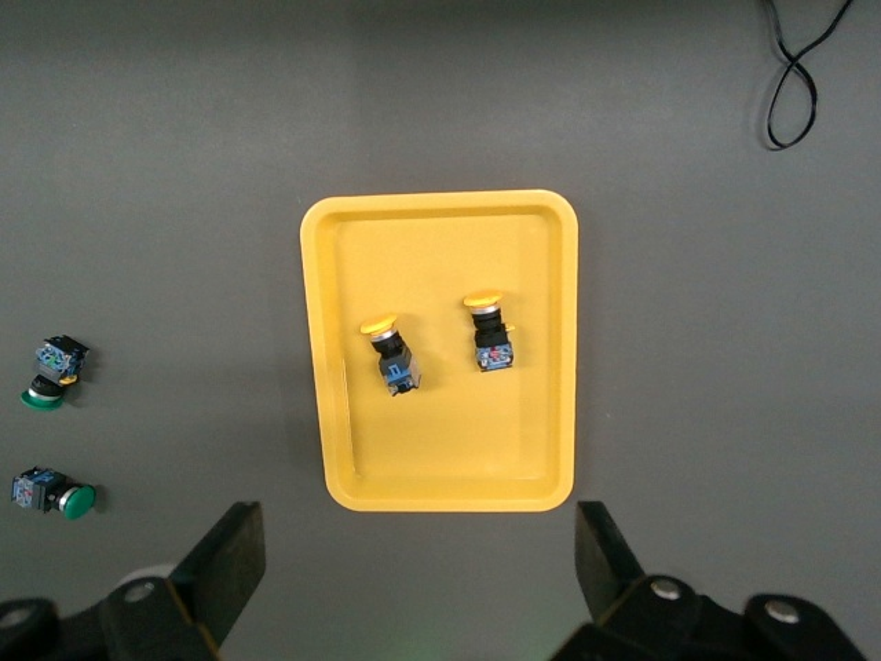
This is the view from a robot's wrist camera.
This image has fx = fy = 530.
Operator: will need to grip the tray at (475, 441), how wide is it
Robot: Around 0.26 meters.
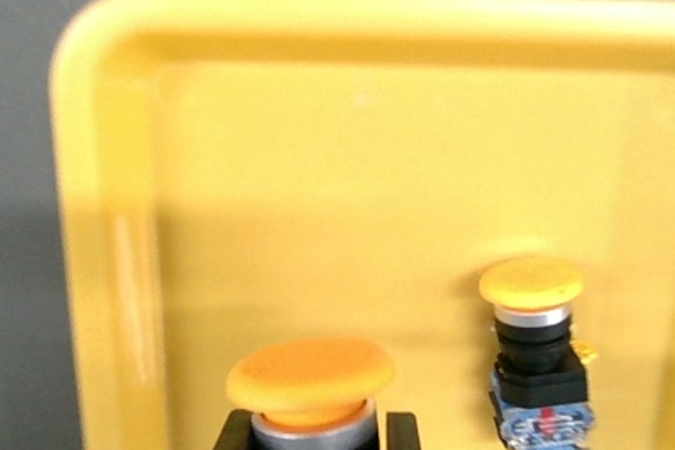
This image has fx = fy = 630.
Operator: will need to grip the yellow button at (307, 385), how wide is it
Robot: Around 0.04 meters.
